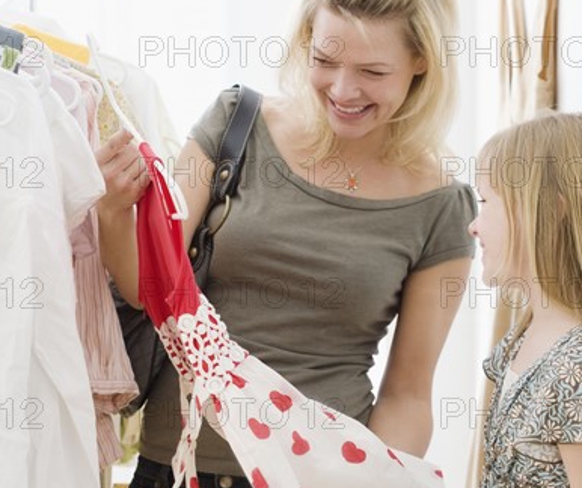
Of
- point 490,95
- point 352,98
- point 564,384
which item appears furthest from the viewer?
point 490,95

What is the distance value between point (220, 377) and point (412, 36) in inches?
18.4

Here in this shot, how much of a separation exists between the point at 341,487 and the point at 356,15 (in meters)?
0.55

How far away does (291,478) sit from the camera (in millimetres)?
1242

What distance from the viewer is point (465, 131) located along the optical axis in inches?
99.0

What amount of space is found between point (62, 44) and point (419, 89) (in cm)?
58

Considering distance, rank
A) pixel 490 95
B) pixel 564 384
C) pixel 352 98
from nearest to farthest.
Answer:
pixel 564 384 → pixel 352 98 → pixel 490 95

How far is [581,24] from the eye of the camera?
1585 millimetres

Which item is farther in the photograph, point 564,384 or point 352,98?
point 352,98

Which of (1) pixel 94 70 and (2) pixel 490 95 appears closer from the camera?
(1) pixel 94 70

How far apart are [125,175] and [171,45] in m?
1.17

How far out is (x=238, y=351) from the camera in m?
1.28

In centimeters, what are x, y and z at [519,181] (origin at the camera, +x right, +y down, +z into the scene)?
(25, -7, 121)

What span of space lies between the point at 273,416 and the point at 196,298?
0.16 metres

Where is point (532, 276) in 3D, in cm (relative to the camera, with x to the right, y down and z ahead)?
(26, 4, 122)

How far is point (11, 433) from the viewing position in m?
1.21

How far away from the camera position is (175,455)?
1.30m

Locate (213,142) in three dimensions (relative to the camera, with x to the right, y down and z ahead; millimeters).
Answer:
(-95, -124, 1383)

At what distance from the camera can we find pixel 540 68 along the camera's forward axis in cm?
177

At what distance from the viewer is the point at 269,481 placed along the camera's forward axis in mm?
1240

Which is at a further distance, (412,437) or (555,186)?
(412,437)

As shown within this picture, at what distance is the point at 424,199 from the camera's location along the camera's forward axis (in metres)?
1.40

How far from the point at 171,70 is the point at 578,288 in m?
1.46
